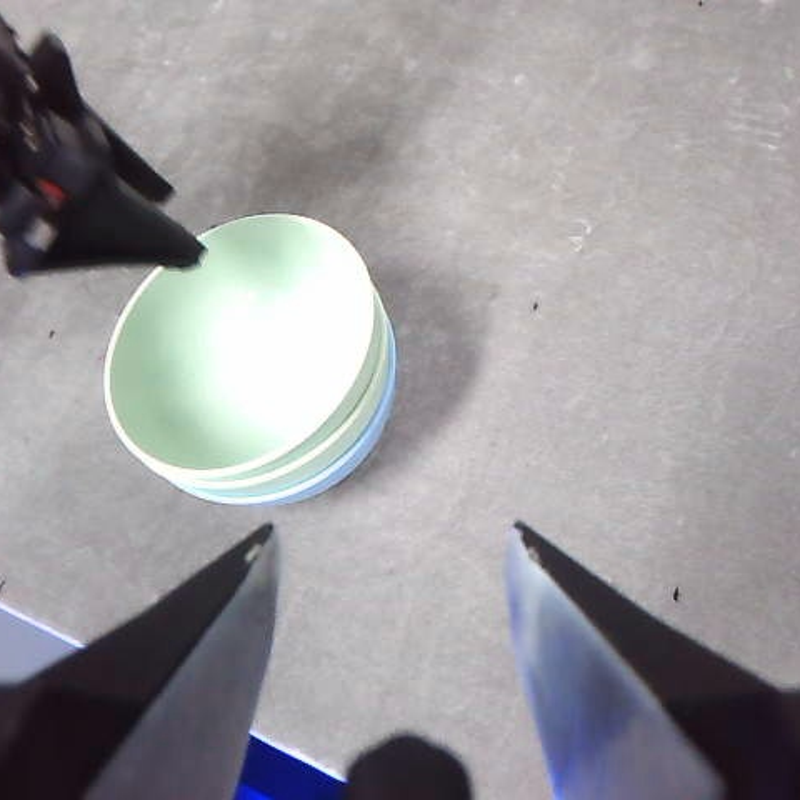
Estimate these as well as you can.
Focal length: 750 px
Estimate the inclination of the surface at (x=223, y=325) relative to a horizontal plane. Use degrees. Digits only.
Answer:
57
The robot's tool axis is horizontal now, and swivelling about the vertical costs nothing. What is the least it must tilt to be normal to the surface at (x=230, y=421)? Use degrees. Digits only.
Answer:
52
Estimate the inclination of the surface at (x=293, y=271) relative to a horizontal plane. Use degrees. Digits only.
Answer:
65
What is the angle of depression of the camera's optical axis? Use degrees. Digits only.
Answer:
64
